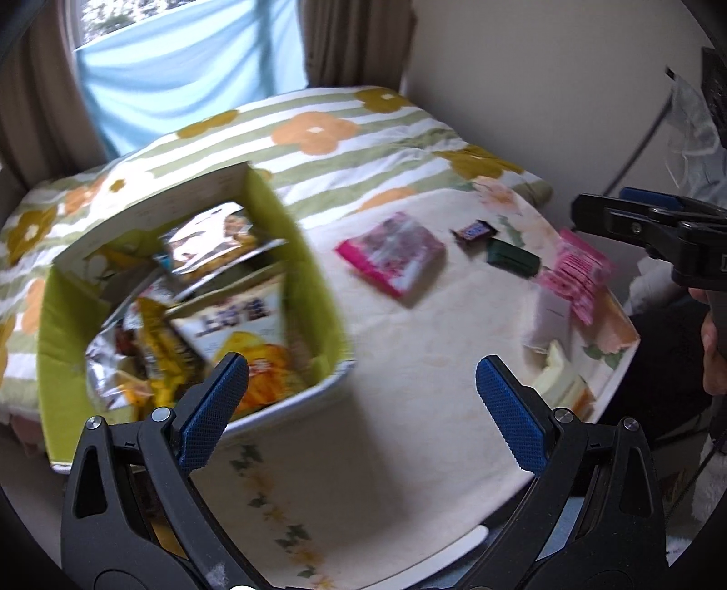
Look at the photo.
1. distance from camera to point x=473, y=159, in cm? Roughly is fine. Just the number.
73
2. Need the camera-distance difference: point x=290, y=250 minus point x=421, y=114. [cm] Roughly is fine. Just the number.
-69
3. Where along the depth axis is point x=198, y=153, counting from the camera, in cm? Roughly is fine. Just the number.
76
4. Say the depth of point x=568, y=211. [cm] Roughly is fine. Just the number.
75
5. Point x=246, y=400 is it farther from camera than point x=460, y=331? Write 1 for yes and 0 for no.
0
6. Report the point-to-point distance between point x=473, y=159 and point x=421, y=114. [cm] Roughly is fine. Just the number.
36
